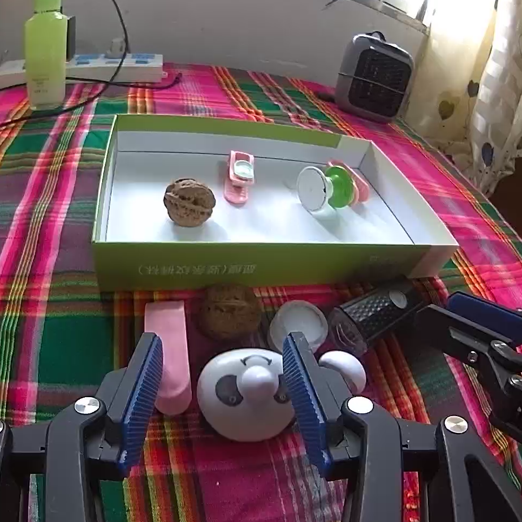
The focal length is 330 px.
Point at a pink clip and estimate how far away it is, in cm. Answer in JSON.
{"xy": [240, 176], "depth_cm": 22.3}
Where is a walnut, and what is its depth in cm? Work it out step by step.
Position in the image: (188, 201)
Edge pixels: (164, 197), (213, 209)
Apparent size = sqrt((213 - 164)^2 + (209 - 197)^2) = 50 px
Real size: about 3.1 cm
Depth = focal length * real size / apparent size = 330 * 3.1 / 50 = 20.5 cm
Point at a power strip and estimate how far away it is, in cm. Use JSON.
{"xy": [93, 68], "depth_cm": 36.9}
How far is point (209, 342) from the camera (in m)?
0.16
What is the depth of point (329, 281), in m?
0.20
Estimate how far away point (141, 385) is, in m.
0.09
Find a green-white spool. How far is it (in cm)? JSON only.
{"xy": [322, 188], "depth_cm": 22.7}
